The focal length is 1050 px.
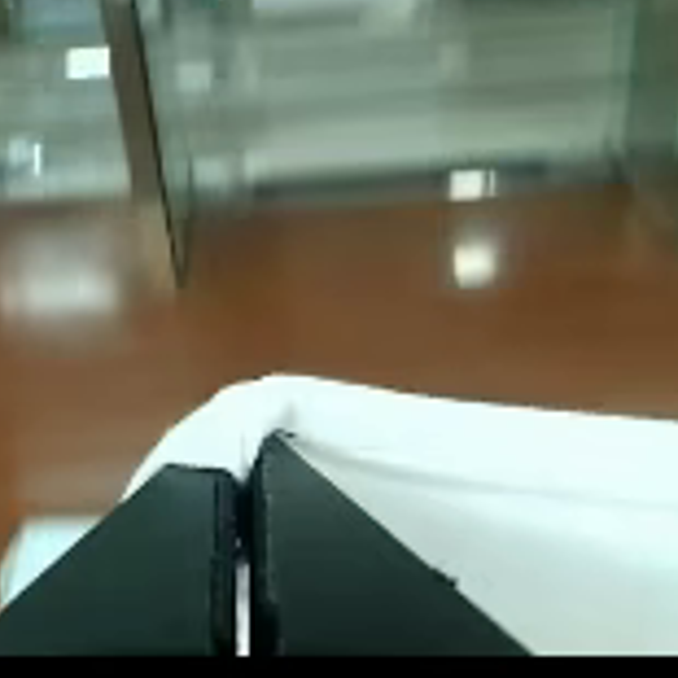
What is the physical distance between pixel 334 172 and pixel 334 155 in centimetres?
2.0

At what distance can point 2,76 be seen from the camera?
1068 millimetres

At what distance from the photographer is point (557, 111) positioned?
1152 millimetres

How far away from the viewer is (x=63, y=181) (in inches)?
44.83

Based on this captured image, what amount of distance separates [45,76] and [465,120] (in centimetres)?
45.0

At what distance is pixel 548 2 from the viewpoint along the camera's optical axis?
3.564ft

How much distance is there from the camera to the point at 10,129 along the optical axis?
110.1cm

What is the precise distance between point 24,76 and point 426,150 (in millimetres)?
439

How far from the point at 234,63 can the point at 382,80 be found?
159 millimetres

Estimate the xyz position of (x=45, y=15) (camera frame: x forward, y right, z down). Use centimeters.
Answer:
(103.6, -29.6, -32.8)

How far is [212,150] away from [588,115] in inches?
16.14

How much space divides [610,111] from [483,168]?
0.147 meters

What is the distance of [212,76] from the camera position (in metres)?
1.082

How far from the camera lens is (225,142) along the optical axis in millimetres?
1125

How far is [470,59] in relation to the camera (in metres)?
1.109

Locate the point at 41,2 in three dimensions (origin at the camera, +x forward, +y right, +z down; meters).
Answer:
(1.028, -0.298, -0.339)

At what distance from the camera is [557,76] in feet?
3.709

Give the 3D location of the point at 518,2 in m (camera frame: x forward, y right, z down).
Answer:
(1.083, 0.183, -0.345)
